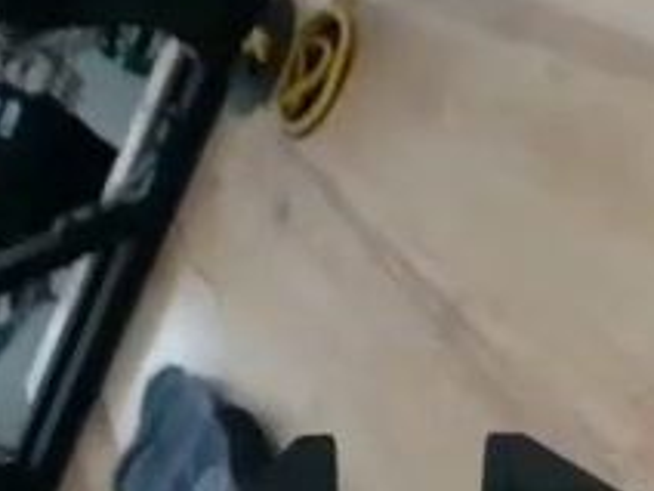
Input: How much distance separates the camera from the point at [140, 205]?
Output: about 650 millimeters
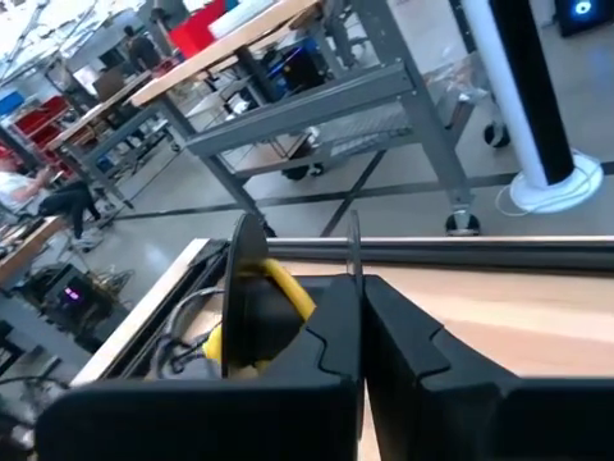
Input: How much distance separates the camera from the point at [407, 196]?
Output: about 1922 millimeters
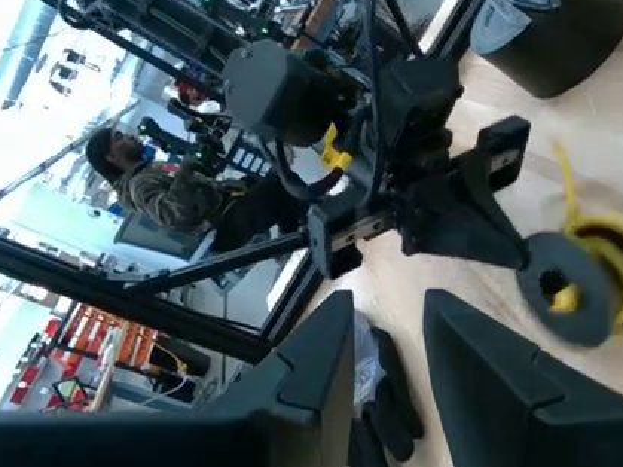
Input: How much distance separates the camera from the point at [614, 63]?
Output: about 354 millimeters
